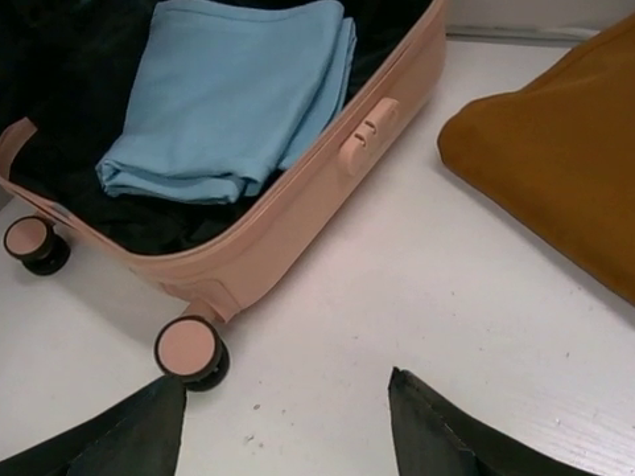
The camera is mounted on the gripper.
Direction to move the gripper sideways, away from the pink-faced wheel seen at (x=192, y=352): right.
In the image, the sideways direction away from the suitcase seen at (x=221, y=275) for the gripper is right.
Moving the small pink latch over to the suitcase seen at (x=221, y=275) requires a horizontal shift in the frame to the left.
